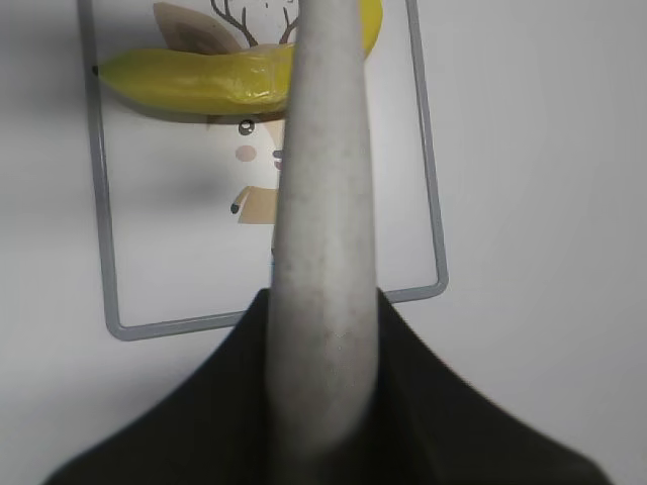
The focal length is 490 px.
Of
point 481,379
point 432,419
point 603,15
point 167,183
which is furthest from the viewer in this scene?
point 603,15

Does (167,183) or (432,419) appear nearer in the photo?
(432,419)

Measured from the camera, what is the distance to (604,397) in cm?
35.8

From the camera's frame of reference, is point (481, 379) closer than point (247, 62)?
No

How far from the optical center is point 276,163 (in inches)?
12.62

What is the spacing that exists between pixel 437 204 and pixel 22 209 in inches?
10.18

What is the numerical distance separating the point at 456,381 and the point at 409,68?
29.6 centimetres

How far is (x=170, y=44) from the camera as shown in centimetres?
31.4

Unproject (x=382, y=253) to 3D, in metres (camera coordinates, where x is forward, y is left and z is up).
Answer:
(0.329, -0.038, -0.019)

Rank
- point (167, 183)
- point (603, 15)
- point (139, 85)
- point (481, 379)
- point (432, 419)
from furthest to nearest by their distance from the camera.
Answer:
point (603, 15) > point (481, 379) > point (167, 183) > point (139, 85) > point (432, 419)

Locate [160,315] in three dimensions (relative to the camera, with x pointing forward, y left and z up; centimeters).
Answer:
(30.2, 10.0, -5.6)

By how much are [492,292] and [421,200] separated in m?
0.08

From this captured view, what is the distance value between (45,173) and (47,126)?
28mm

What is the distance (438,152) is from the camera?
345 millimetres

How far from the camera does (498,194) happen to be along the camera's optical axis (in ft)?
1.15

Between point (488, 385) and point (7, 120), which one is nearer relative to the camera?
point (7, 120)

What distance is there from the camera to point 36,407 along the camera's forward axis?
0.29m

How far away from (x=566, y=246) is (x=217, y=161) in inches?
9.90

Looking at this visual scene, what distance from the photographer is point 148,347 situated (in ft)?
1.00

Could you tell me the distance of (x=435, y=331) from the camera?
338 millimetres

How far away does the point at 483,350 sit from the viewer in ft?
1.12

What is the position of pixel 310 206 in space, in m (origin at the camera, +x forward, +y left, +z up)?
(0.090, 0.003, 0.003)
